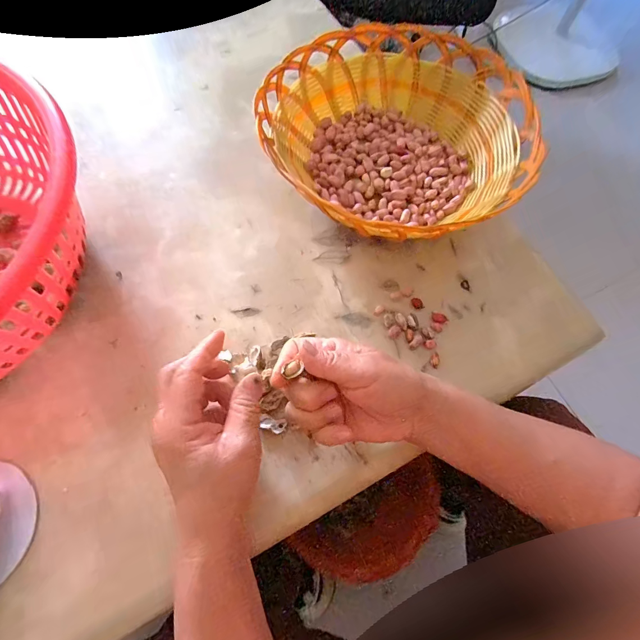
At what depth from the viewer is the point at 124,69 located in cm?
46.9

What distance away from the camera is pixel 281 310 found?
1.105 ft

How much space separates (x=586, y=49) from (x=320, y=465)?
1.566m

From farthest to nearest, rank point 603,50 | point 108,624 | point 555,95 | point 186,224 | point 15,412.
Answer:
point 555,95, point 603,50, point 186,224, point 15,412, point 108,624

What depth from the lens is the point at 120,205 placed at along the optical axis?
370 mm

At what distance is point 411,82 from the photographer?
0.388 meters

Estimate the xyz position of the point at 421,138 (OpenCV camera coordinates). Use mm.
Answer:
(112, -199, 376)

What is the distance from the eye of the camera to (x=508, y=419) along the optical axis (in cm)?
26.1

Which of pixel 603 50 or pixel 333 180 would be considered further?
pixel 603 50

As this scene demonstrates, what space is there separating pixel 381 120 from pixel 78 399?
415 mm

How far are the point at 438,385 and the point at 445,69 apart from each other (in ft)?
1.131

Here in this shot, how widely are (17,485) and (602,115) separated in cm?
177.1

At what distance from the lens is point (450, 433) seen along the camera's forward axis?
0.851 feet

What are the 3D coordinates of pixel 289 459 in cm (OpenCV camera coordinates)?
(-2.6, 11.7, 28.8)

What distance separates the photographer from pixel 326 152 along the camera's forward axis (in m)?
0.370

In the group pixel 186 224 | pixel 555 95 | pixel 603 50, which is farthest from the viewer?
pixel 555 95

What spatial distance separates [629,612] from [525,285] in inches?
19.90

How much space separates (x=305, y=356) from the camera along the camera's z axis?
232 mm

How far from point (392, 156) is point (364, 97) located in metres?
0.088

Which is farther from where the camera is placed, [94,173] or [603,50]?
[603,50]

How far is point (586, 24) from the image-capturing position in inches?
42.87

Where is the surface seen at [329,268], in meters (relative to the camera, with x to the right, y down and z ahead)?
(0.010, -0.054, 0.354)

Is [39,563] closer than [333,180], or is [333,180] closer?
[39,563]
